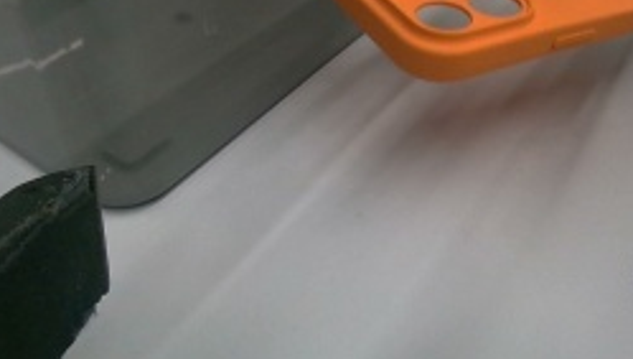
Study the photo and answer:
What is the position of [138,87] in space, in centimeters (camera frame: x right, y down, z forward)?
(-5.5, -2.8, 16.9)

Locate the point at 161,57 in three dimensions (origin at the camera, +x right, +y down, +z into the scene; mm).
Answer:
(-48, -38, 168)

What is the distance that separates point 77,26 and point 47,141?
5.8 cm

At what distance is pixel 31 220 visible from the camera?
7.0 cm

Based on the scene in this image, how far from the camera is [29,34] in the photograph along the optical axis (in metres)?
0.146

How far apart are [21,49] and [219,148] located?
0.086 meters

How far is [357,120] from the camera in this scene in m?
0.244

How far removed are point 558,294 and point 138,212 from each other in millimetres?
151

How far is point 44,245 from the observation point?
0.072 metres

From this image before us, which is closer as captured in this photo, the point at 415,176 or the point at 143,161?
the point at 143,161

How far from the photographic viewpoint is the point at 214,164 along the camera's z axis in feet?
0.724

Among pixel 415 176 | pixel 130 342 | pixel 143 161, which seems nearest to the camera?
pixel 130 342

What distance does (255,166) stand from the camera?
0.222 meters

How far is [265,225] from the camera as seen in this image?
0.203m

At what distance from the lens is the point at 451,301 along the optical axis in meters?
0.186

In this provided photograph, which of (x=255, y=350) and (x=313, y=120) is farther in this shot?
(x=313, y=120)

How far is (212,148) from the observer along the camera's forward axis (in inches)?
8.54

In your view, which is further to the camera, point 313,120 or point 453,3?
point 313,120

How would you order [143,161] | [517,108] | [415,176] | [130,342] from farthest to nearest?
[517,108], [415,176], [143,161], [130,342]

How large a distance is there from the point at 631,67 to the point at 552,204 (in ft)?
0.402

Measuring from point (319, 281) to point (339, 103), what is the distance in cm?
9.4

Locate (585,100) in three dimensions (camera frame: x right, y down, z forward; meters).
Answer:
(0.131, -0.038, 0.264)
